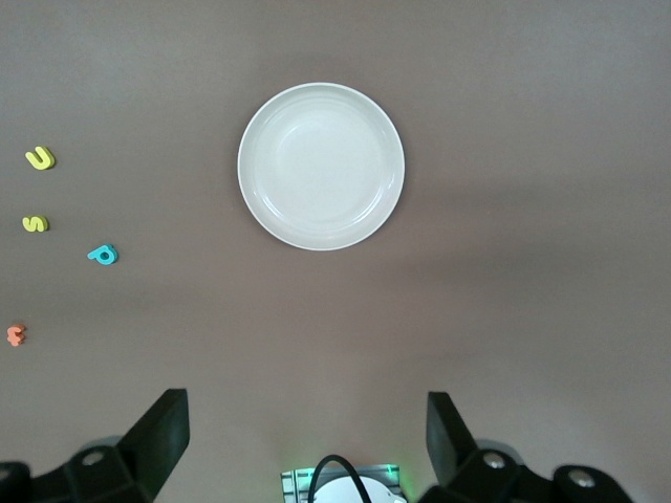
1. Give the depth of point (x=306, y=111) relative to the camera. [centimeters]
47.6 cm
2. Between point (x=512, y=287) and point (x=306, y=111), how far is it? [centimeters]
36.8 cm
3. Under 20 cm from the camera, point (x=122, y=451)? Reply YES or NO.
YES
